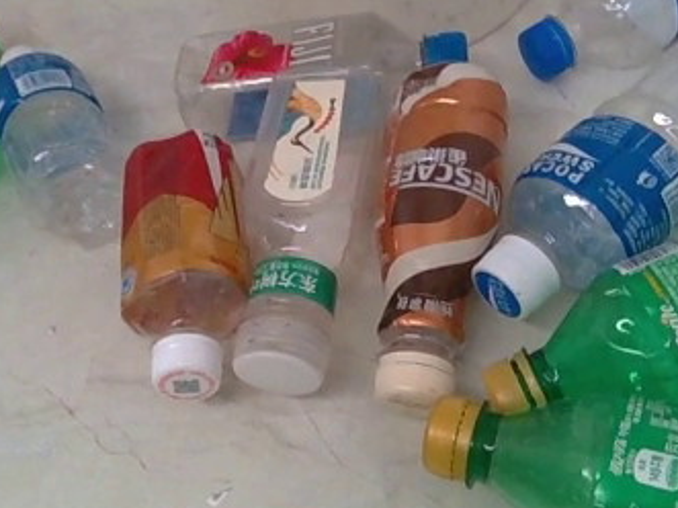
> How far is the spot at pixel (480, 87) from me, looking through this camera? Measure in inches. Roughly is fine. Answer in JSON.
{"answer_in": 15}
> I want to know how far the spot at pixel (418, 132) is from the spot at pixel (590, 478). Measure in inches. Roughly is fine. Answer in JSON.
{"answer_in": 7}
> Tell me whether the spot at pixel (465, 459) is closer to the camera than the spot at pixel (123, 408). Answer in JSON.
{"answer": true}
